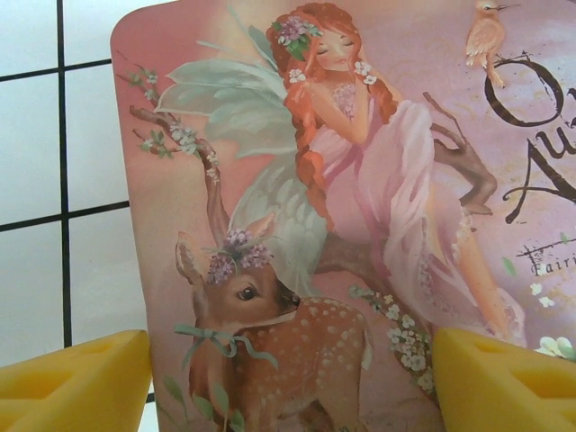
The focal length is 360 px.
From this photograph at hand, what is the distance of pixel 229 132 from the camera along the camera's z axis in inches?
4.18

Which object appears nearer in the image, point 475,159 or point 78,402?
point 78,402

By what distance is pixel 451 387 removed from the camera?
82mm

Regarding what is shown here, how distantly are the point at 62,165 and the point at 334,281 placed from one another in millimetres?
182

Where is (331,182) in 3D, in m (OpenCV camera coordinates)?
(0.013, -0.010, 0.102)

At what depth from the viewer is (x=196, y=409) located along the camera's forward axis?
3.41 inches

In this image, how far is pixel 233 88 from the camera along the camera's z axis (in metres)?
0.112

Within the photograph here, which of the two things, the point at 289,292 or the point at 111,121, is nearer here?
the point at 289,292

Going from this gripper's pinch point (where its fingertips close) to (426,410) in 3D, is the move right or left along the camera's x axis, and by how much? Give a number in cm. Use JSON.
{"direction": "right", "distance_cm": 3.3}

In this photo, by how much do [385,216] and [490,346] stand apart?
4.0 centimetres

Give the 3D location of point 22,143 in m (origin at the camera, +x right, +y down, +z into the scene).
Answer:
(-0.154, -0.043, 0.205)

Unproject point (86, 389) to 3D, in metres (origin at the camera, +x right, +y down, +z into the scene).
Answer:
(-0.037, 0.032, 0.065)

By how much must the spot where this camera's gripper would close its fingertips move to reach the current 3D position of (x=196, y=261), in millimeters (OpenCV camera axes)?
(-25, -23, 2)

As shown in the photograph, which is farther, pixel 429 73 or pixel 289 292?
pixel 429 73

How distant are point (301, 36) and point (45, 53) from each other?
196 millimetres

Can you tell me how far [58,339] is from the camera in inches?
6.79

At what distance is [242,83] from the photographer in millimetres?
112

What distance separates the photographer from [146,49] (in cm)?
11.6

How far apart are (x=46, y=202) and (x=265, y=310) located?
0.166 metres

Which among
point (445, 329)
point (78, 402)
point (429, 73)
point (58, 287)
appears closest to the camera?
point (78, 402)

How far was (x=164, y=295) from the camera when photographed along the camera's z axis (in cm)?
9.4

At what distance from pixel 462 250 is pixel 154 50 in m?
0.113

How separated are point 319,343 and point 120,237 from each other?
0.458 ft

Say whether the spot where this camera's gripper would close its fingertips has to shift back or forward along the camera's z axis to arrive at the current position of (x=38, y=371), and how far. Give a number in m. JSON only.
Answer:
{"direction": "back", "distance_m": 0.022}

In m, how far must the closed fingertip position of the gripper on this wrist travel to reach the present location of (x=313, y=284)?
0.018

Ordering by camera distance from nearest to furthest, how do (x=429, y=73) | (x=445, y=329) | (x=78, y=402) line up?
(x=78, y=402) → (x=445, y=329) → (x=429, y=73)

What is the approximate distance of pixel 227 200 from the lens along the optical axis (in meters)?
0.099
